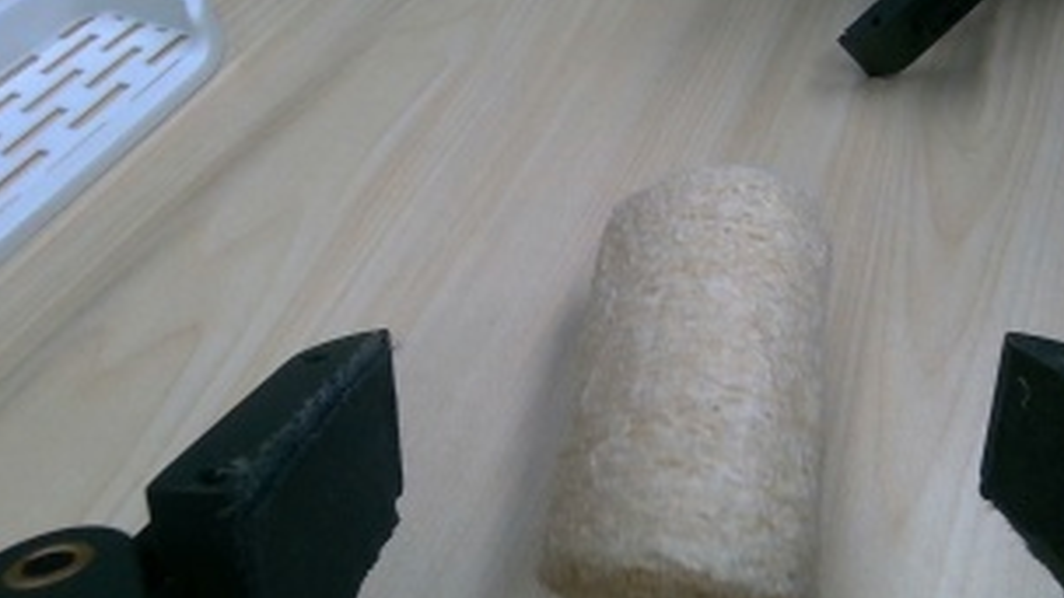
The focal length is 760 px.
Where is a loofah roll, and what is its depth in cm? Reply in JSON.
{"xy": [680, 536], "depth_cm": 10.9}
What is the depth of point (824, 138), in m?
0.23
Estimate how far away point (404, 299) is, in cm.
19.0
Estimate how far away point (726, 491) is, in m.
0.11
